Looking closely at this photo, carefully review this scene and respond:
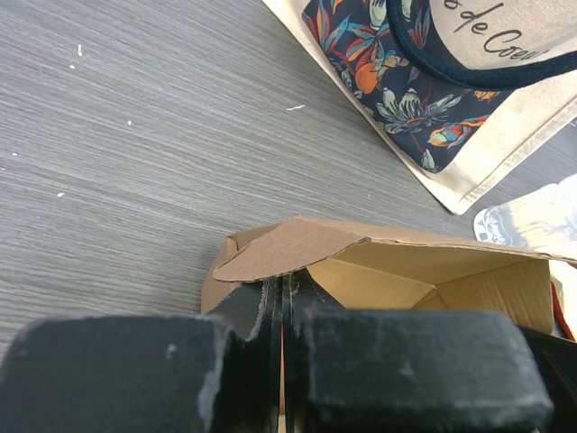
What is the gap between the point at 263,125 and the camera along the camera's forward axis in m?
0.319

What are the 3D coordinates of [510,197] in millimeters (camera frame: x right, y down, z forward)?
(311, -30, 493)

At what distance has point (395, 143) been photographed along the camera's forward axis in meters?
0.395

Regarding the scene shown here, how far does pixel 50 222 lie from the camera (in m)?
0.209

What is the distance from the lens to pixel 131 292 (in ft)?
0.709

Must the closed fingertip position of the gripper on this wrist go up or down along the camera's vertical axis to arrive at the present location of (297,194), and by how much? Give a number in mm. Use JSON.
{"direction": "up", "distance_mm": 39}

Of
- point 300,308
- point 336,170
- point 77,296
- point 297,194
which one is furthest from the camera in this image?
point 336,170

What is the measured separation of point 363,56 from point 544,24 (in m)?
0.151

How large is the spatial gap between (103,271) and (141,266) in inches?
0.88

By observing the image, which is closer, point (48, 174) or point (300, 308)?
point (300, 308)

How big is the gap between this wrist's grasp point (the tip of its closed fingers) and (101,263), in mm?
129

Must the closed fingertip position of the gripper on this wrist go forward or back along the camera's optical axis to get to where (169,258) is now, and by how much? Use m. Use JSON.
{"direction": "forward", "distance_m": 0.086}

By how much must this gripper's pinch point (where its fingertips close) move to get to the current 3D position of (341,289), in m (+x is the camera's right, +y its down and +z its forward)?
(0.040, 0.032, 0.104)

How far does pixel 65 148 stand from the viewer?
9.01 inches

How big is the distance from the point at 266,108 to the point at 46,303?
0.231m

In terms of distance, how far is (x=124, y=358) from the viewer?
0.031 metres

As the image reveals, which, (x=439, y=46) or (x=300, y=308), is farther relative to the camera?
(x=439, y=46)

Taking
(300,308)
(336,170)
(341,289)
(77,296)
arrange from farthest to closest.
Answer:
(336,170), (341,289), (77,296), (300,308)

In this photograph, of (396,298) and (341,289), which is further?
(396,298)

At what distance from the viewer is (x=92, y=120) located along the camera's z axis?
0.245 meters

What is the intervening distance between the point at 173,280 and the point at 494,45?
0.882ft

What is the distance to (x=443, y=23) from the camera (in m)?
0.253

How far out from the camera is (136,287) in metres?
0.219

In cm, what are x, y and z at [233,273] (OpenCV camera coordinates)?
(-1.9, 1.8, 11.8)

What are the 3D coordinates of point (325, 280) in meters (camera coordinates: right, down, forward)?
(0.025, 0.042, 0.244)

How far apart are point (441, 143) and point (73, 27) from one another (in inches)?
13.26

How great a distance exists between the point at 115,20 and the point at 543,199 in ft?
1.418
